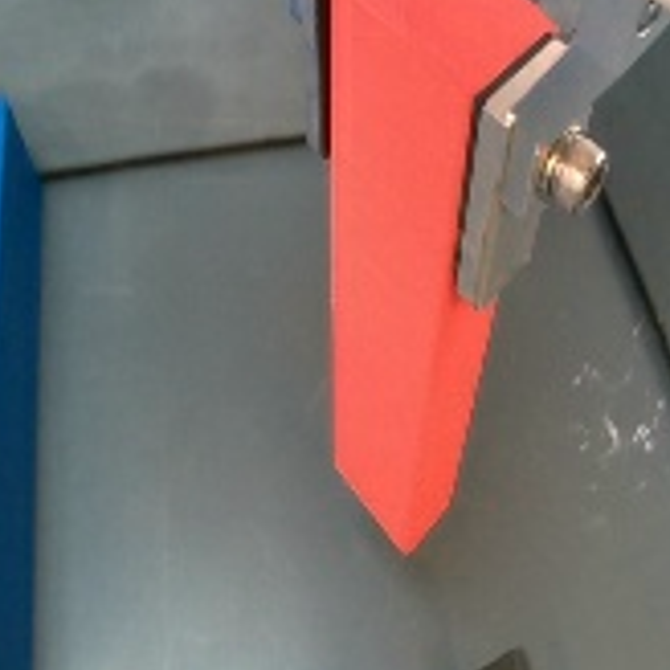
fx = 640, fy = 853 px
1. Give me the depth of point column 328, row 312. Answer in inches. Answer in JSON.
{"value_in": 13.1}
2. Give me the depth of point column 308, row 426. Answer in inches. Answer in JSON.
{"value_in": 11.9}
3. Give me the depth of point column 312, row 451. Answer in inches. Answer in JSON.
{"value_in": 11.7}
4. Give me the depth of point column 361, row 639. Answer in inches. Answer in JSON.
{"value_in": 10.1}
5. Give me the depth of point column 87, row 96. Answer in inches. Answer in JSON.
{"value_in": 14.6}
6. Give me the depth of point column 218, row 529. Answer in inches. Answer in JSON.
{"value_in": 11.1}
